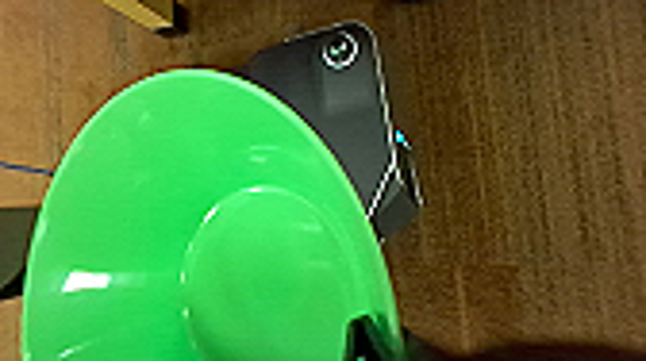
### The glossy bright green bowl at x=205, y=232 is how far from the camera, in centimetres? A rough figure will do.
19

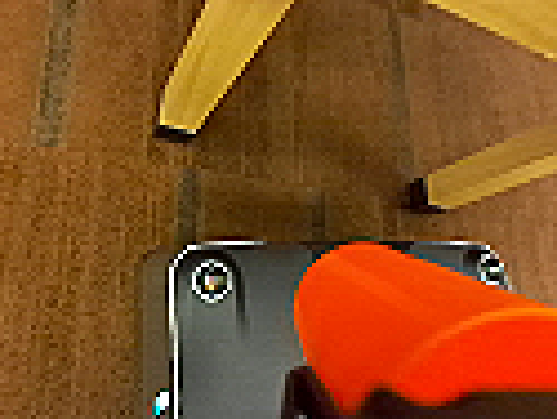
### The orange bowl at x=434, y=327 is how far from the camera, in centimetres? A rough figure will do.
12

